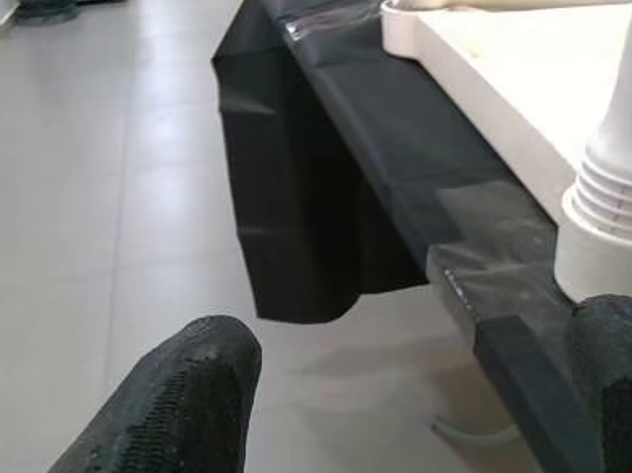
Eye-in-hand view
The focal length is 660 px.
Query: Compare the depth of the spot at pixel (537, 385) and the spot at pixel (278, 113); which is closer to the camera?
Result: spot at pixel (537, 385)
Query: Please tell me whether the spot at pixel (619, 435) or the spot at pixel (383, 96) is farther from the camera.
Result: spot at pixel (383, 96)
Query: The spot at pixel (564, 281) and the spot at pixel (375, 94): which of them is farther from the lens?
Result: spot at pixel (375, 94)
